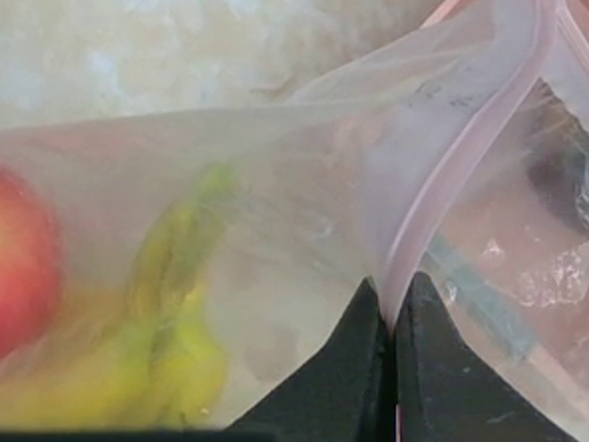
Operator: Need to know the nearer one: the spot at pixel 363,381 or the spot at pixel 582,8.
Robot: Going with the spot at pixel 363,381.
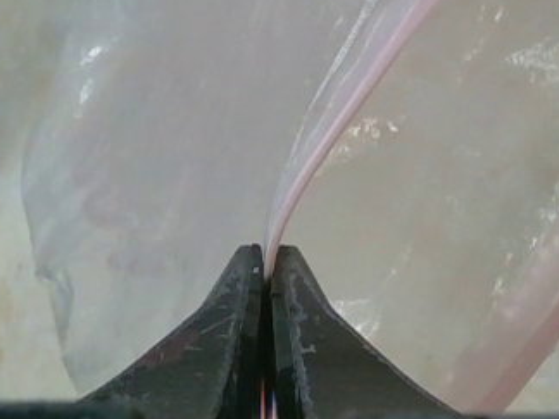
Operator: Need to know the nearer one: the spot at pixel 458,71 or the spot at pixel 190,226.
Robot: Going with the spot at pixel 458,71.
